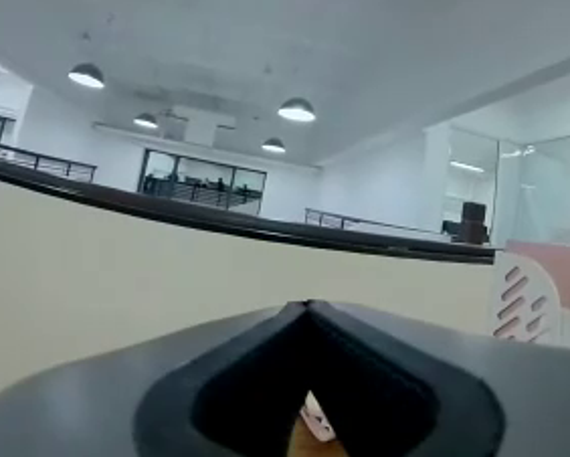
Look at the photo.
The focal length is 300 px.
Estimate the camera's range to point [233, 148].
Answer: Approximately 6613 mm.
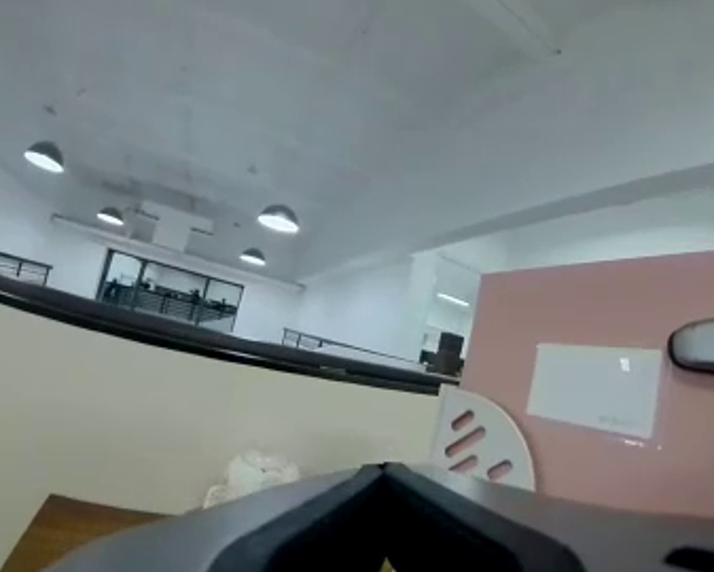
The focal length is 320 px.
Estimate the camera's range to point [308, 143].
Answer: Approximately 4160 mm.
